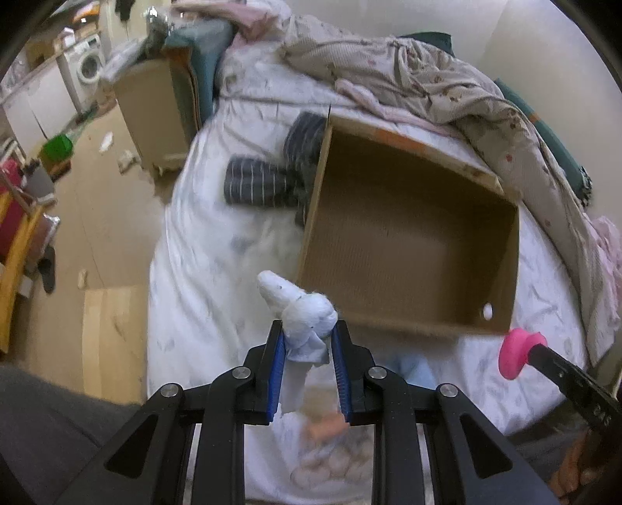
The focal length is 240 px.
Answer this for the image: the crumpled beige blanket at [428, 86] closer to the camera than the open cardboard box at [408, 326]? no
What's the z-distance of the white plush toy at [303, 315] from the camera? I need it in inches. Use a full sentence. The white plush toy at [303, 315] lies at roughly 4.1 in from the camera.
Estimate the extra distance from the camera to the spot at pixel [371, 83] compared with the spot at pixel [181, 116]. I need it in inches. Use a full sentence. The front-to-back separation from the spot at pixel [181, 116] back to the spot at pixel [371, 83] is 4.6 in.
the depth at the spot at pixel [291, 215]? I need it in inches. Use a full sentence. The spot at pixel [291, 215] appears at a camera distance of 13.7 in.
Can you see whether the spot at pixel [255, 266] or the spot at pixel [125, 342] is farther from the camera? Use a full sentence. Seen from the camera, of the spot at pixel [255, 266] and the spot at pixel [125, 342] the further one is the spot at pixel [125, 342].
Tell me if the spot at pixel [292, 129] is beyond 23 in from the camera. no
